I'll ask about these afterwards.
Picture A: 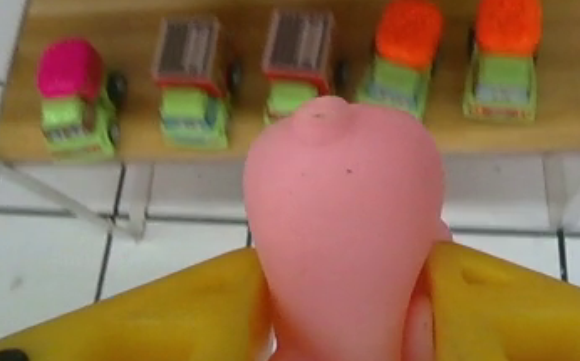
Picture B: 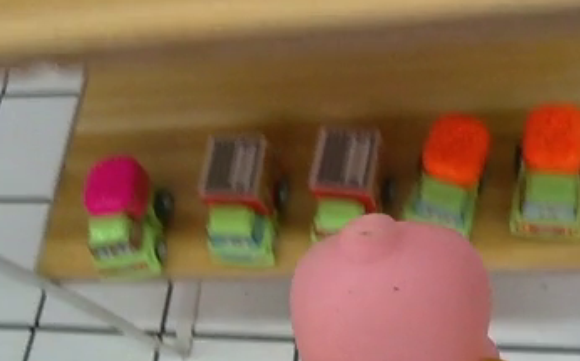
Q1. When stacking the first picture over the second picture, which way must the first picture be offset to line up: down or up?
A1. Down

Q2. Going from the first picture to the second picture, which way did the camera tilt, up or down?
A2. Up

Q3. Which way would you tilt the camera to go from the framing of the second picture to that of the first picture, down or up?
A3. Down

